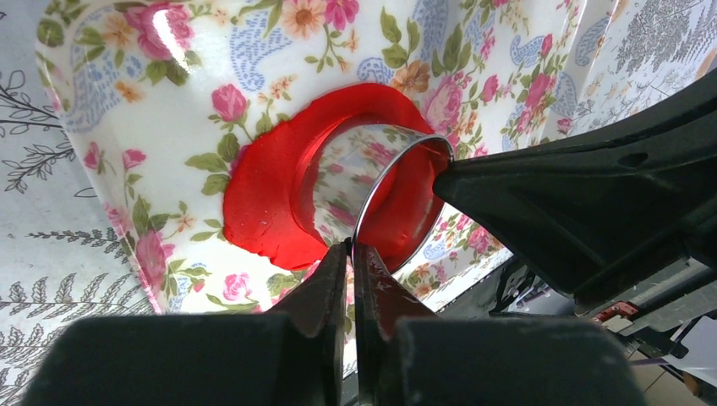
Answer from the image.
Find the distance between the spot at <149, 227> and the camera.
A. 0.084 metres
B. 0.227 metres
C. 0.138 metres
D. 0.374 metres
C
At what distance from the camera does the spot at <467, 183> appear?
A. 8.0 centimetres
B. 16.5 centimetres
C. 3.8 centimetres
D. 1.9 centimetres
B
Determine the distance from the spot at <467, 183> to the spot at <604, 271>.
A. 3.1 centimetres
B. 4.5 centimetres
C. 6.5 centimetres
C
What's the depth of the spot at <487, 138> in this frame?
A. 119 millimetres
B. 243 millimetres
B
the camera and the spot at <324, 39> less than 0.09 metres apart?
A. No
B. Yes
A
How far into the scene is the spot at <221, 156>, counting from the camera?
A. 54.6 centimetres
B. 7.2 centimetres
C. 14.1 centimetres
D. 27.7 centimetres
C
